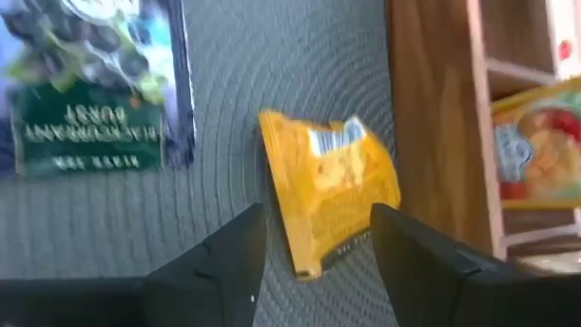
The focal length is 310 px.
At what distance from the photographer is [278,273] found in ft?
0.435

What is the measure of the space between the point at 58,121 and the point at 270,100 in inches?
3.11

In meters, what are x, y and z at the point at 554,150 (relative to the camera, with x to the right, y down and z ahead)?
(0.138, -0.007, 0.158)

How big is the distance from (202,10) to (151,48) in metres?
0.034

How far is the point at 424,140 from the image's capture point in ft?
0.506

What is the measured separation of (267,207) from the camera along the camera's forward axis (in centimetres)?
13.4

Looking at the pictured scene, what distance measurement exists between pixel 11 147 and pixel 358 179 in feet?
0.400

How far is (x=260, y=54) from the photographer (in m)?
0.140

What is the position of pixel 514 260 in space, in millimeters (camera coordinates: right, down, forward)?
(103, 45, 139)

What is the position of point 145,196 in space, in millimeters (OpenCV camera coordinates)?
(-53, 12, 113)

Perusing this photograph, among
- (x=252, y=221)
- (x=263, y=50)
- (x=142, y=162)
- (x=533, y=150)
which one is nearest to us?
(x=252, y=221)

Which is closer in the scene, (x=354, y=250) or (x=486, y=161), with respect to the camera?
(x=486, y=161)

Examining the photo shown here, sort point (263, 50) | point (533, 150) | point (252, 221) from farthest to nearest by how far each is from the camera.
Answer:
point (533, 150), point (263, 50), point (252, 221)

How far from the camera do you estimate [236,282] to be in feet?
0.214

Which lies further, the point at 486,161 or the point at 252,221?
the point at 486,161

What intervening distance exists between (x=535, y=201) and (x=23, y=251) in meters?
0.228

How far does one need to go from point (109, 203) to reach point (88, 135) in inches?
0.97

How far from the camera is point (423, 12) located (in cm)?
15.6

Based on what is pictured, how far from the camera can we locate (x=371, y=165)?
14.0cm

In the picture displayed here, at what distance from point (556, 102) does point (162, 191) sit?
0.637 feet

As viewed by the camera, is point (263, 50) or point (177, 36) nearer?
point (177, 36)

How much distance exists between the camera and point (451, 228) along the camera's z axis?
139 mm

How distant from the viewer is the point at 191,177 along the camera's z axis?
12.1 centimetres
